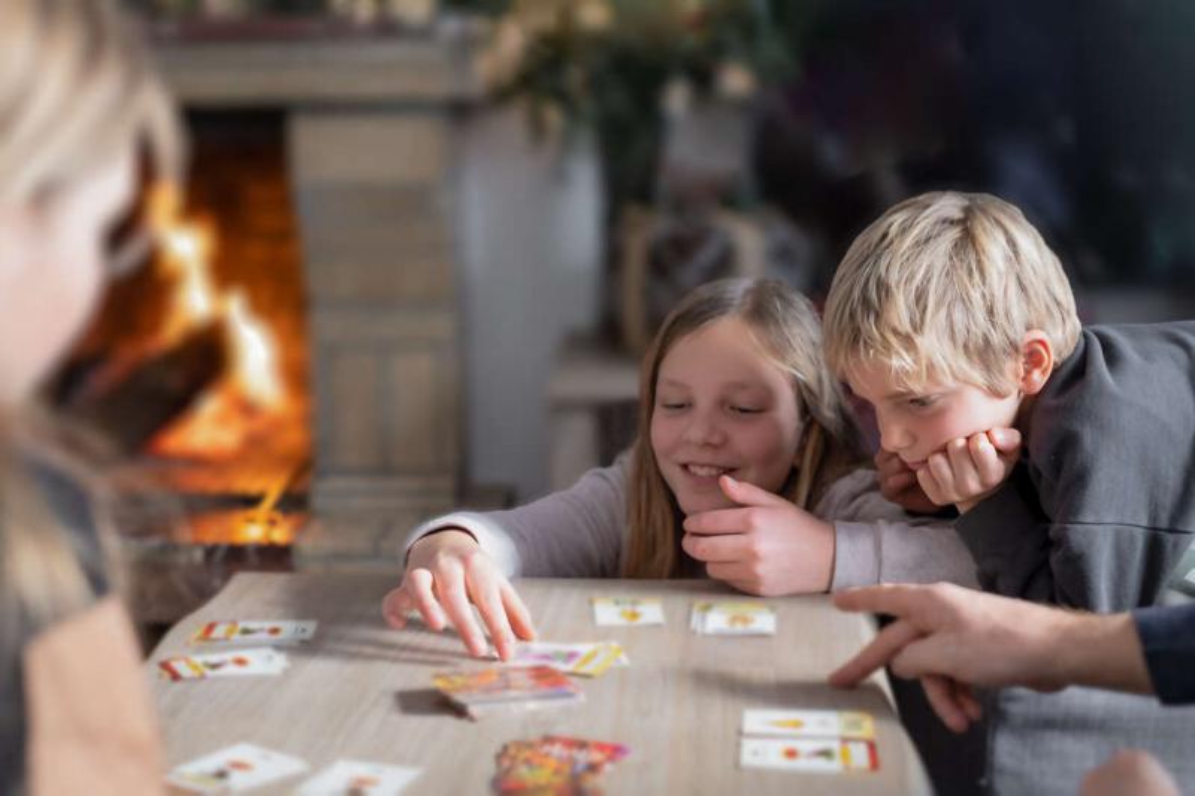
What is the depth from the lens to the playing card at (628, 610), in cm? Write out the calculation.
Opposite edges: (592, 612), (664, 612)
True span parallel to the image plane ≈ 7.1 cm
Span in pixels = 664 - 592 = 72 px
Focal length ≈ 1550 px
Depth = focal length × true span / span in pixels = 1550 × 7.1 / 72 = 152.8 cm
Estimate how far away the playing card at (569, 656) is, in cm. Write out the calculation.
Opposite edges: (509, 661), (628, 661)
True span parallel to the image plane ≈ 10.7 cm
Span in pixels = 628 - 509 = 119 px
Depth = focal length × true span / span in pixels = 1550 × 10.7 / 119 = 139.4 cm
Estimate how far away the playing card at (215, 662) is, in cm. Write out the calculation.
Opposite edges: (157, 667), (289, 660)
True span parallel to the image plane ≈ 11.9 cm
Span in pixels = √((289 - 157)² + (667 - 660)²) = 132 px
Depth = focal length × true span / span in pixels = 1550 × 11.9 / 132 = 139.7 cm
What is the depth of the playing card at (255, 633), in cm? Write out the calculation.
Opposite edges: (195, 632), (316, 631)
True span parallel to the image plane ≈ 11.6 cm
Span in pixels = √((316 - 195)² + (632 - 631)²) = 121 px
Depth = focal length × true span / span in pixels = 1550 × 11.6 / 121 = 148.6 cm
